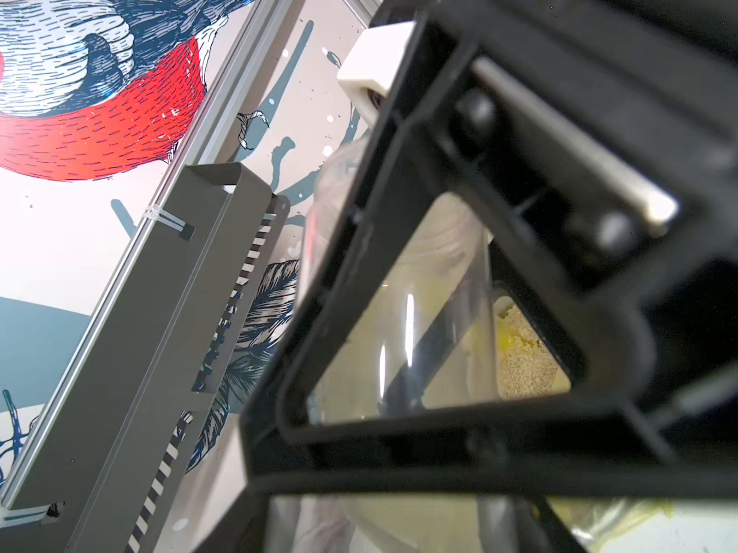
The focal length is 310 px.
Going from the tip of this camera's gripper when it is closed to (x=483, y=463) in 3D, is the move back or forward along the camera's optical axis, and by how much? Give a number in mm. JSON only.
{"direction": "back", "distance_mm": 45}

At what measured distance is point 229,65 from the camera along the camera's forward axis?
1.283 feet

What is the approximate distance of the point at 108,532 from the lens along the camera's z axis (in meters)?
0.24

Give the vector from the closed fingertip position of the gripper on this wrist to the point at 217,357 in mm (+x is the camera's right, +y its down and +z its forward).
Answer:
(-144, 21, 198)

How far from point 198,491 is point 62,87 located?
475 mm

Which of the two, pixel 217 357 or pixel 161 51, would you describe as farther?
pixel 161 51

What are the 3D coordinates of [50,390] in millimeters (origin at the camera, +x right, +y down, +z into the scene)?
(-332, 112, 349)

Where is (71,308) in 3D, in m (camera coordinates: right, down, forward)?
(-0.319, 0.032, 0.355)

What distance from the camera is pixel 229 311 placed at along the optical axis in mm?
300

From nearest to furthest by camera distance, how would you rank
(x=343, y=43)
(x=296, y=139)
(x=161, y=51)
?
(x=161, y=51) < (x=296, y=139) < (x=343, y=43)

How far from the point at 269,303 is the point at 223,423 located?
0.17 metres

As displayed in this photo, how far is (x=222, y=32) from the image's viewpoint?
42.4 centimetres

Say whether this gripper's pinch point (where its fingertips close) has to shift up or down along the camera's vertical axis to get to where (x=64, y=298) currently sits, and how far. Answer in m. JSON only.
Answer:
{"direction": "up", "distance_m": 0.027}

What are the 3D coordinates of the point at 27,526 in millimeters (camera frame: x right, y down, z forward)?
(-302, 209, 299)

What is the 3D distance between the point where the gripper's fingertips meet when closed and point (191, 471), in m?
0.46

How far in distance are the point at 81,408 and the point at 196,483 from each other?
0.621 ft

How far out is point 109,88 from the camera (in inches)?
14.30

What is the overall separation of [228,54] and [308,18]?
17.1 cm

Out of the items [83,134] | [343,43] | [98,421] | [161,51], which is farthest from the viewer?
[343,43]

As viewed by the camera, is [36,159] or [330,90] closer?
[36,159]

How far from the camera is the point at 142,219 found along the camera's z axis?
13.97 inches

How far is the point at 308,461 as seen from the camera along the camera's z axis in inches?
2.90

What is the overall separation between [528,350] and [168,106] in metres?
0.53

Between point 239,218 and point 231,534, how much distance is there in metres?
0.26

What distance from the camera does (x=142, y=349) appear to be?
35.1 centimetres

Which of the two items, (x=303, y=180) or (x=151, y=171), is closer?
(x=151, y=171)

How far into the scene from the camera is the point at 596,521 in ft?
0.36
